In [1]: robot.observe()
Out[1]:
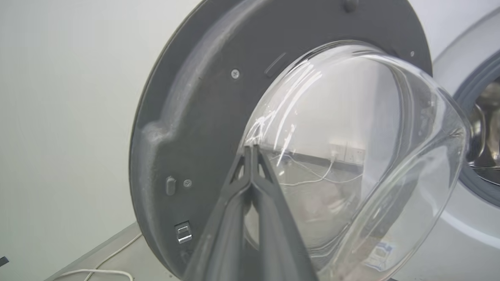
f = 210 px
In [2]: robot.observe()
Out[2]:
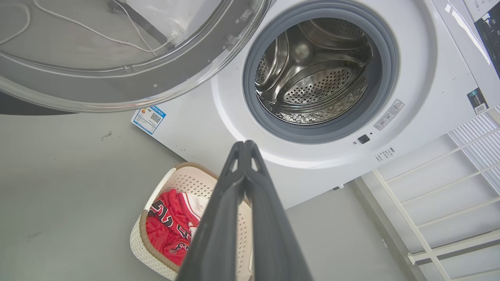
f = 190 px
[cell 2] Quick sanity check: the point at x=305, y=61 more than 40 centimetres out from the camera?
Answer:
Yes
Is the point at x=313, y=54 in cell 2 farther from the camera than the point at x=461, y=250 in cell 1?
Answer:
Yes
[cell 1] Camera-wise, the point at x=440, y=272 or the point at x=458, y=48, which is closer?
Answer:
The point at x=458, y=48
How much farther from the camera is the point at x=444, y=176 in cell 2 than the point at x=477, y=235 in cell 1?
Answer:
103.8 centimetres
